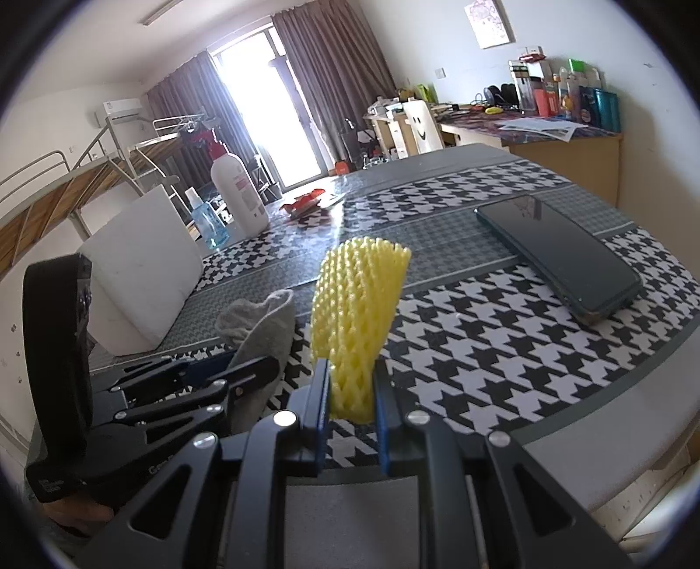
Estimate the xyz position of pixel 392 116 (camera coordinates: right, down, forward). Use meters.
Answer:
(0.277, -1.205, 1.461)

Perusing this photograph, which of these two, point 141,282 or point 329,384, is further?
point 141,282

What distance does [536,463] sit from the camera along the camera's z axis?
0.164 feet

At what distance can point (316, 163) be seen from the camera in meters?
3.529

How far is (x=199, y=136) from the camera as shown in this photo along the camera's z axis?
2.226 m

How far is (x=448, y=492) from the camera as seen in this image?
0.154ft

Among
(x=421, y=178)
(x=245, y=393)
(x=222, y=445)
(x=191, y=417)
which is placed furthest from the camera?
(x=421, y=178)

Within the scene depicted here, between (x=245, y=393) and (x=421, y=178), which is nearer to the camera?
(x=245, y=393)

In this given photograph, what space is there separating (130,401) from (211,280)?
0.252 m

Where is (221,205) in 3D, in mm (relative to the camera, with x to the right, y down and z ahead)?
(-1521, -1097, 2784)

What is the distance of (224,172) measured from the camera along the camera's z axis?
34.6 cm

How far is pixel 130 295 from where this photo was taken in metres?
0.233

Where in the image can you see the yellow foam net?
(354, 306)

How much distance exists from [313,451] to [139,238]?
336mm

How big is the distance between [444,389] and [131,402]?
0.628ft

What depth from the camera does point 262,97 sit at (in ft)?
9.285

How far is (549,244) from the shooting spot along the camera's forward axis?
0.160 metres

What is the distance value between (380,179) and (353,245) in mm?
309
